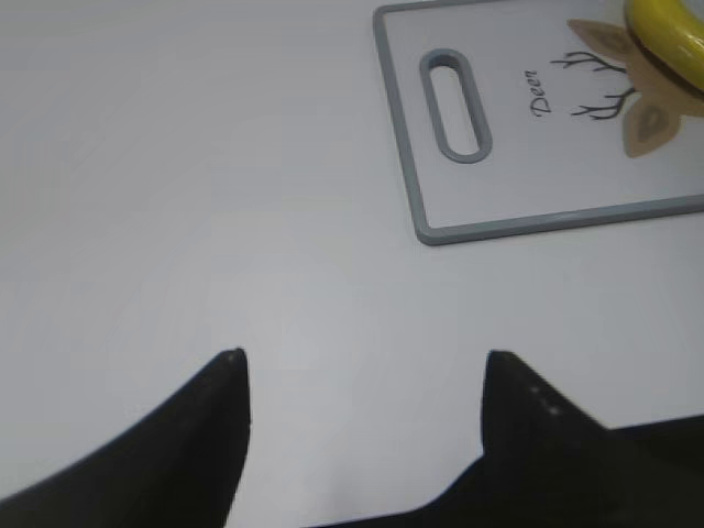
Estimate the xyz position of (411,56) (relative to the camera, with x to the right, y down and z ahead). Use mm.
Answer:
(46, -152, 433)

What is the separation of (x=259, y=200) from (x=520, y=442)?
0.31 metres

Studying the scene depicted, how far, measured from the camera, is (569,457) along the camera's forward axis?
77 mm

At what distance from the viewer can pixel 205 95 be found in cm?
42.5

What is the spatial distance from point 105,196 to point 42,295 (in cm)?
7.8

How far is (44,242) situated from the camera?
1.201 ft

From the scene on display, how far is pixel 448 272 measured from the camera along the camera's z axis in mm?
355

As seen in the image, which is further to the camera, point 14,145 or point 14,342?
point 14,145

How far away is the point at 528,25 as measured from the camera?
446 mm

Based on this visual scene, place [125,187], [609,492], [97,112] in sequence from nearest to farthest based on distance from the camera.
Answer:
[609,492], [125,187], [97,112]

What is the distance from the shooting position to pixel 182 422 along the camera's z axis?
0.09 meters

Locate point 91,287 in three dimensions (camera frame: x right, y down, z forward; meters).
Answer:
(-0.170, 0.026, 0.351)

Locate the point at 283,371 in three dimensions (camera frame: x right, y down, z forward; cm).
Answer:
(-4.3, 7.5, 32.5)

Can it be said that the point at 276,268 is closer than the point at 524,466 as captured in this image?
No

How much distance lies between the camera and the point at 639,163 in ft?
1.26

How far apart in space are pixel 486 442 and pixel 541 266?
261mm

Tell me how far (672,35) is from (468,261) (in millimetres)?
233

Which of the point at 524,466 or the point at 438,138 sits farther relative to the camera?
the point at 438,138

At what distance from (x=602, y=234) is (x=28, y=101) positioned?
0.44 metres

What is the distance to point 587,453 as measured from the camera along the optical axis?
0.08 m

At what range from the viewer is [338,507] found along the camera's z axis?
292 millimetres

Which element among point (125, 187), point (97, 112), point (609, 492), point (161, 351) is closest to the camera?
point (609, 492)

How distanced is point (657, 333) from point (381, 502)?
0.20 meters
